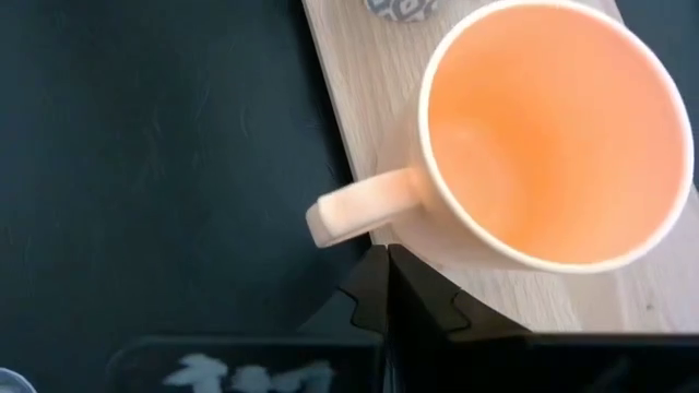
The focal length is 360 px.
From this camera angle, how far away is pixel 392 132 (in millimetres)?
195

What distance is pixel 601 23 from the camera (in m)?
0.111

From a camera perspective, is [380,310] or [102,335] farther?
[102,335]

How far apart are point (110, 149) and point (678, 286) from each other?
1.136 feet

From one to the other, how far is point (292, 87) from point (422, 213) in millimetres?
154

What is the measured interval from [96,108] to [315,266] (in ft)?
0.555

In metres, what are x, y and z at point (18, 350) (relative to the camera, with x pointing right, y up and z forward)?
(-0.181, -0.083, 0.191)

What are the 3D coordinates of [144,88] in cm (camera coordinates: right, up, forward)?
(-13.3, 7.0, 22.6)

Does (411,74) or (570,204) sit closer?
(570,204)

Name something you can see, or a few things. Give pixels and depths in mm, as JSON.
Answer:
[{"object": "orange cup", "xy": [557, 131], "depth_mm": 147}]

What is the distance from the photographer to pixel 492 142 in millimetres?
178

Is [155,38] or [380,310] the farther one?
[155,38]

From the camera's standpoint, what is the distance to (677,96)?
111mm

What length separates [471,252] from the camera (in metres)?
0.120

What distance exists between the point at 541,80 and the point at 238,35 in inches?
7.68

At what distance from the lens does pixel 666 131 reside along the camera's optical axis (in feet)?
0.368

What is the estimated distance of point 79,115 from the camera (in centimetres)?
21.8

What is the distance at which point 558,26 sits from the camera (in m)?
0.116
